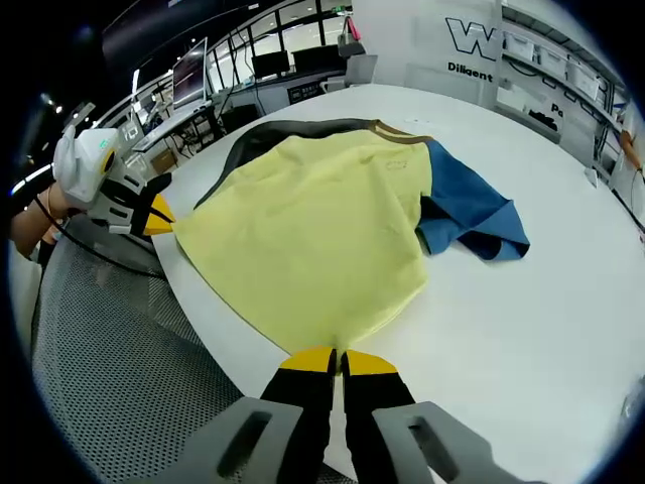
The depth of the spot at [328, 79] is 1.799 metres.
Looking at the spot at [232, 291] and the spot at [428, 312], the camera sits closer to the spot at [428, 312].
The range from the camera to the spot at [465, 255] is 0.188 metres.
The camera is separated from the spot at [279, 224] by 0.235 metres.
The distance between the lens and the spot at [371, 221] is 0.222 metres.
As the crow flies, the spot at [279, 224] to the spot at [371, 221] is 0.102 metres.
